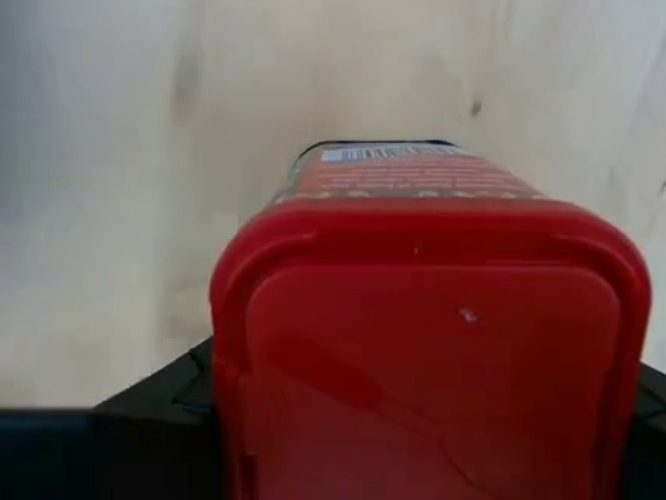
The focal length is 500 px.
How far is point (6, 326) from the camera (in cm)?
18.2
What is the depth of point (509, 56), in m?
0.151
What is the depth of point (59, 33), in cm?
14.6
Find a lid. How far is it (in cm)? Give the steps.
Position in the image: (432, 322)
Edge pixels: (215, 349), (640, 347)
Apparent span = sqrt((640 - 215)**2 + (349 - 347)**2) = 425 px
True span ~ 4.7 cm
Depth = focal length * true span / apparent span = 500 * 4.7 / 425 = 5.5 cm
